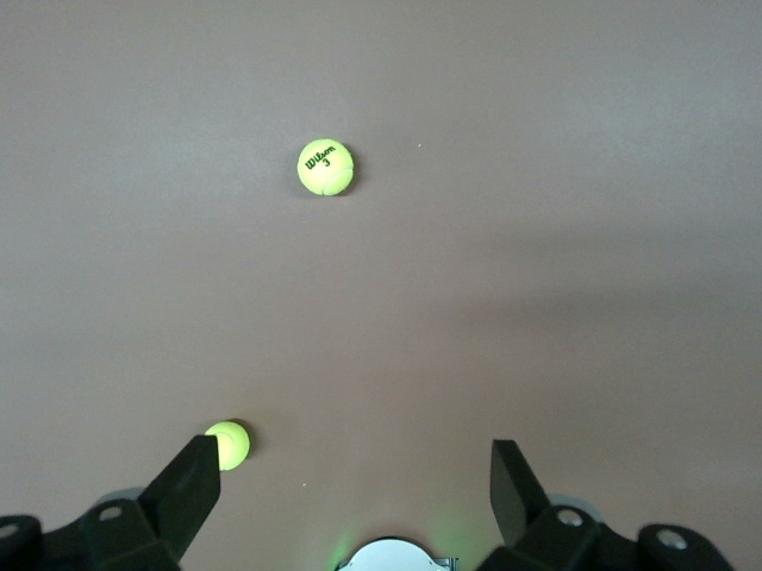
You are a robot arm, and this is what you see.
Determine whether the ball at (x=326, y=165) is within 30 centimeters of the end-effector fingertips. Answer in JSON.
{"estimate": false}
